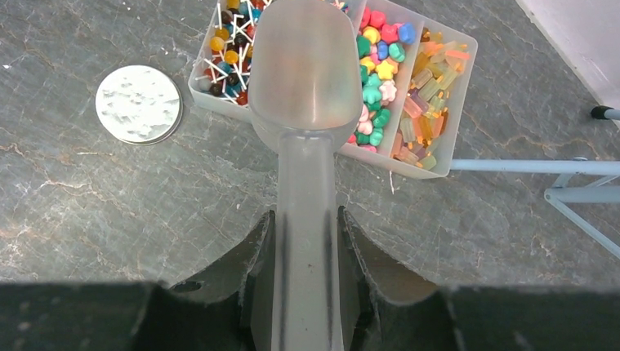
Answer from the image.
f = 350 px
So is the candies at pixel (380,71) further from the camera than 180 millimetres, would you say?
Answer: Yes.
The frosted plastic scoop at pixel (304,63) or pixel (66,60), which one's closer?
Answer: The frosted plastic scoop at pixel (304,63).
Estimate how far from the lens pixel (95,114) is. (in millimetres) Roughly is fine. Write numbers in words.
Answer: Three hundred sixty-seven millimetres.
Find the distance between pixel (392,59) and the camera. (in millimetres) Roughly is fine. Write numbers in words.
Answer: Four hundred twenty-five millimetres.
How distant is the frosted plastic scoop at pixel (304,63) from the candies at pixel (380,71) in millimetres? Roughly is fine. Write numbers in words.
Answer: Two hundred sixty-seven millimetres.
